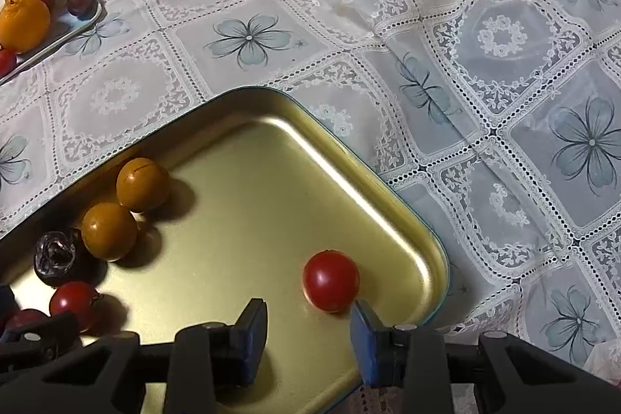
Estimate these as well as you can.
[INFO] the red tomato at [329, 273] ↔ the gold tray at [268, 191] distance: 0.08 m
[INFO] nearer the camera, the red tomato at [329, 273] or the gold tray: The red tomato
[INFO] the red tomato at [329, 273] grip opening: 0.03 m
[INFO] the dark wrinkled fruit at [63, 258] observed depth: 0.23 m
